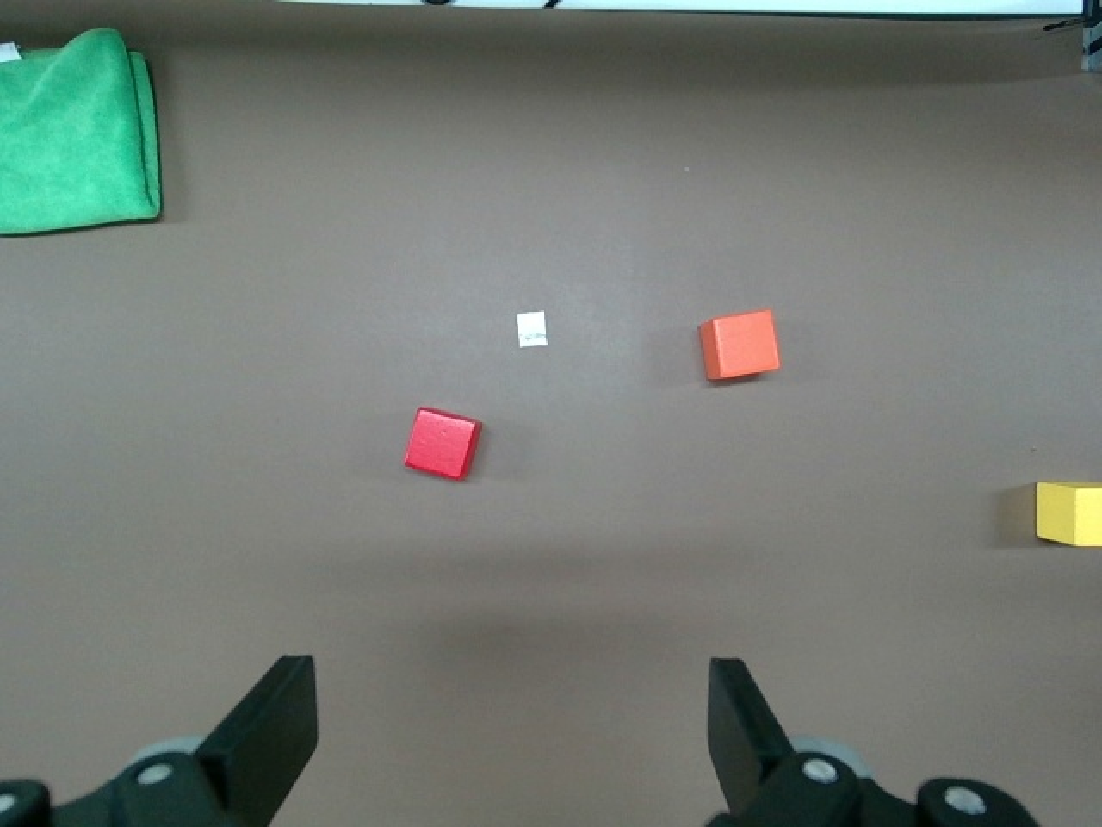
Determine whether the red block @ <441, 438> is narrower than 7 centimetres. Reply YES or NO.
YES
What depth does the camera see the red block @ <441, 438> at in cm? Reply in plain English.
It's 54.1 centimetres away.
